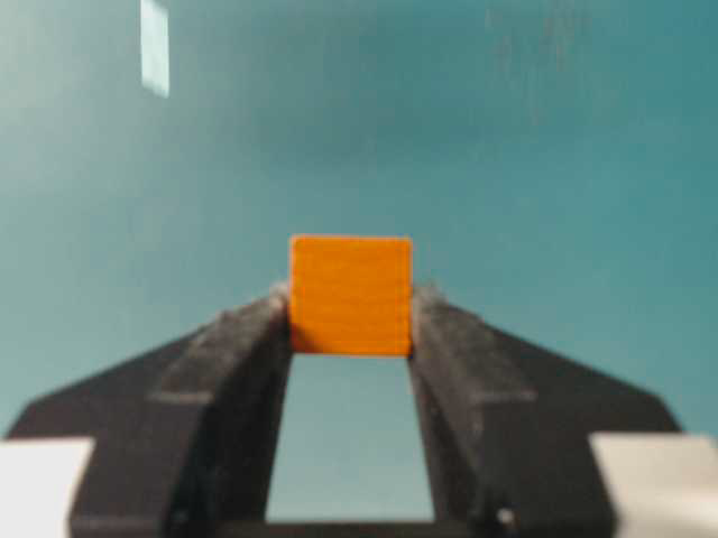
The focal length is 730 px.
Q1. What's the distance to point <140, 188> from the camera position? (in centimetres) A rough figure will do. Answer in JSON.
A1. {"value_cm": 30}

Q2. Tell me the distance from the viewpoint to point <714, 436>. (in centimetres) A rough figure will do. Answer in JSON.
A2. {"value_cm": 31}

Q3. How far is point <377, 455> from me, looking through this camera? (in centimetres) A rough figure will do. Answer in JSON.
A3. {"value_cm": 30}

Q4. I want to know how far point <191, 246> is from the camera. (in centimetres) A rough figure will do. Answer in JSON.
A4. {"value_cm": 30}

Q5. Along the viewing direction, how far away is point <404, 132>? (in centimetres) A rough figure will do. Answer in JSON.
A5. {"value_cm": 31}

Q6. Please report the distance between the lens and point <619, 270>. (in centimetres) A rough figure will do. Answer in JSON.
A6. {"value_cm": 31}

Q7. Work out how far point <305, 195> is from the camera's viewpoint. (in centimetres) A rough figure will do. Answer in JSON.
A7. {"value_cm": 31}

